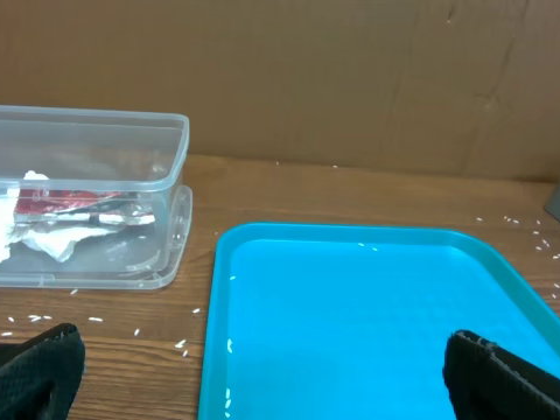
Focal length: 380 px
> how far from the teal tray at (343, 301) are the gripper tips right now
The separation between the fingertips and the teal tray at (343, 301) measures 26.3 centimetres.
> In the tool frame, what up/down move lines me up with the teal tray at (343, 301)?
In the gripper frame, the vertical correction needed to align with the teal tray at (343, 301) is 15.3 centimetres down.
